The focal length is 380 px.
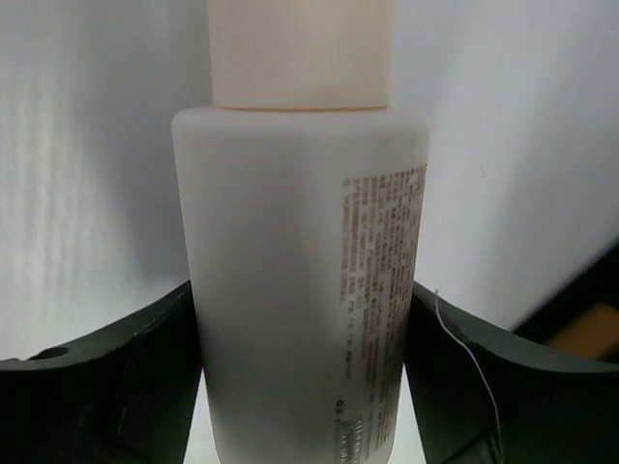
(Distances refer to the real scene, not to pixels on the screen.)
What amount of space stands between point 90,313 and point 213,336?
0.068 meters

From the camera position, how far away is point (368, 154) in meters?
0.082

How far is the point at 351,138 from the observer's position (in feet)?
0.260

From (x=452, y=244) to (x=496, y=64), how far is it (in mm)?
88

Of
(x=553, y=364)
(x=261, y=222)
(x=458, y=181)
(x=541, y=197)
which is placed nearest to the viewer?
(x=553, y=364)

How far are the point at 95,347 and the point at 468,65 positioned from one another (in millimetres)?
168

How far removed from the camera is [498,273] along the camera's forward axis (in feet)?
0.741

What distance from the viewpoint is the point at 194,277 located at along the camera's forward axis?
0.103 m

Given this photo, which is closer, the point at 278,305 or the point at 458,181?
the point at 278,305

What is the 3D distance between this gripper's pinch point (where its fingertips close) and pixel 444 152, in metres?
0.089

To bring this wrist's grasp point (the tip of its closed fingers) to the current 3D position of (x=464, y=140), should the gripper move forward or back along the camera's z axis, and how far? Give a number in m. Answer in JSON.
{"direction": "forward", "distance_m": 0.025}

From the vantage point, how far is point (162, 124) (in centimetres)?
12.5

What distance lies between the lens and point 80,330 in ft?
0.474

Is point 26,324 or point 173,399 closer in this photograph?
point 173,399

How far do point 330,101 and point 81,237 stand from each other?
101mm

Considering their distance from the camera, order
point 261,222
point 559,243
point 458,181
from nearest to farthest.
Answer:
1. point 261,222
2. point 458,181
3. point 559,243

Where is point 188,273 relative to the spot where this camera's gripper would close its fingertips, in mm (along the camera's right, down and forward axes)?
(-47, -4, 2)

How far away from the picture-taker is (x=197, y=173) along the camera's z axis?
0.087m

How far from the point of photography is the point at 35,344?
0.460 feet

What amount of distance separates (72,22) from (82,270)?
0.263 ft

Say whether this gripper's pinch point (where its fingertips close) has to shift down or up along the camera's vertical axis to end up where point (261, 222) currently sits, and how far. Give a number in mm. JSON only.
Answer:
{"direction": "up", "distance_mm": 22}

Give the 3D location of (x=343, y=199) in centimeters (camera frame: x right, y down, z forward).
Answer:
(0.7, -0.8, 8.4)

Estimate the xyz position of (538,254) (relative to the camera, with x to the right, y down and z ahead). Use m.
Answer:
(0.142, 0.012, 0.234)

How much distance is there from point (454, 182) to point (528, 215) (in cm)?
6.5

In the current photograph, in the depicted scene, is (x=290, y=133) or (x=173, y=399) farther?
(x=173, y=399)

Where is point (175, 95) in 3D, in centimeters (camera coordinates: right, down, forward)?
(-4.4, -4.6, 12.3)

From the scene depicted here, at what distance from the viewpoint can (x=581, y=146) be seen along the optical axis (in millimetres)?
206
